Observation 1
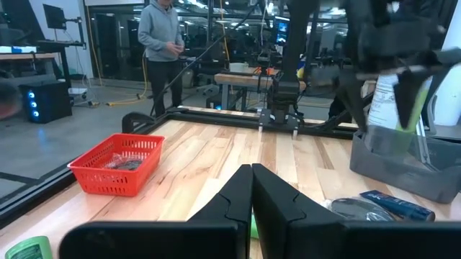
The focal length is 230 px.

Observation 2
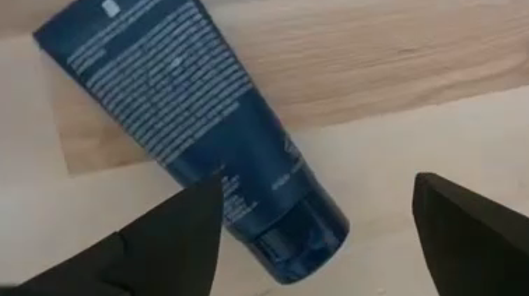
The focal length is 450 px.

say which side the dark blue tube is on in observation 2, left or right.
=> left
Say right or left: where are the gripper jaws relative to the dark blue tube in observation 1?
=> left
